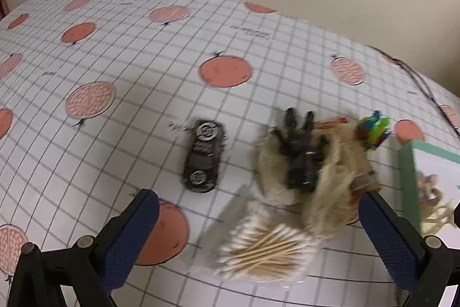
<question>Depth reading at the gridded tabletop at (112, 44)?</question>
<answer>Approximately 0.296 m.</answer>
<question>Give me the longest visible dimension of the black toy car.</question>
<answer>Approximately 0.068 m.</answer>
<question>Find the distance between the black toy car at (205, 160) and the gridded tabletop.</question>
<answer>Approximately 0.250 m.</answer>
